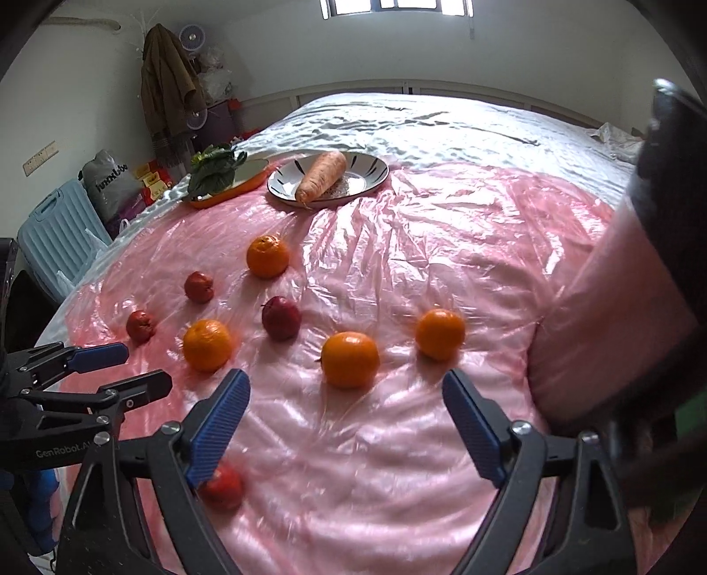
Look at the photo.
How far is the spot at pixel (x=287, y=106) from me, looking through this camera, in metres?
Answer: 1.646 metres
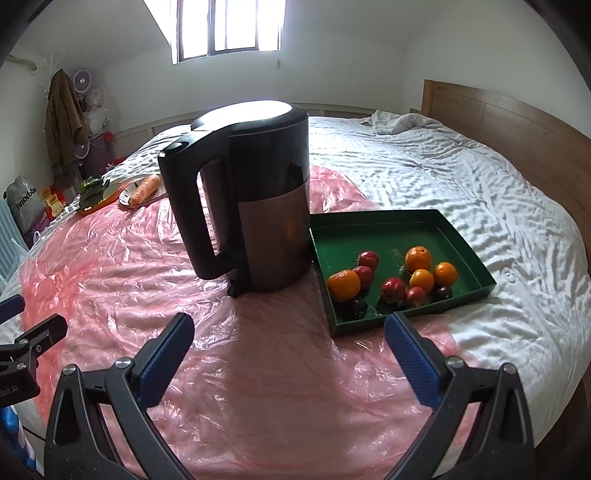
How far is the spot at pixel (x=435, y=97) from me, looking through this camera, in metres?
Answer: 1.135 metres
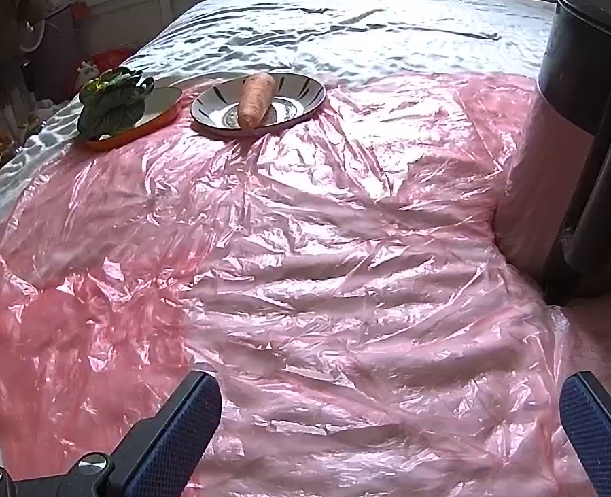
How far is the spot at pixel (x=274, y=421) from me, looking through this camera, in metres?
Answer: 0.228 metres
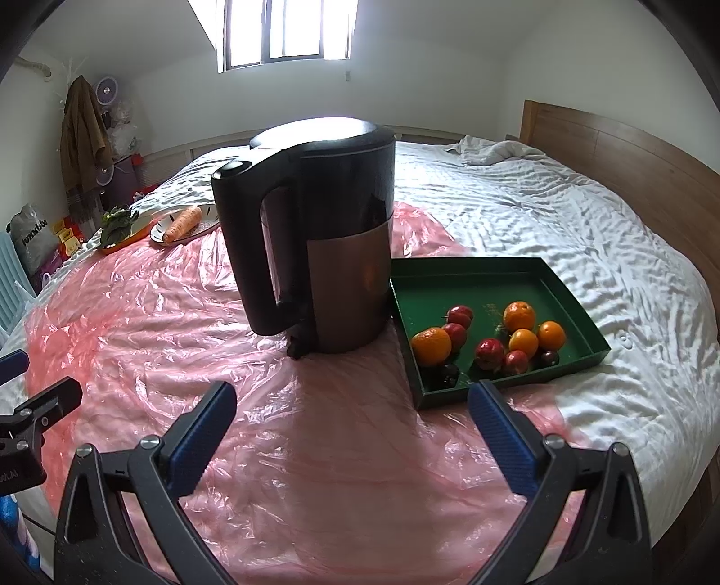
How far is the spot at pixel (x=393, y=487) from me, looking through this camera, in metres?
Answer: 0.173 metres
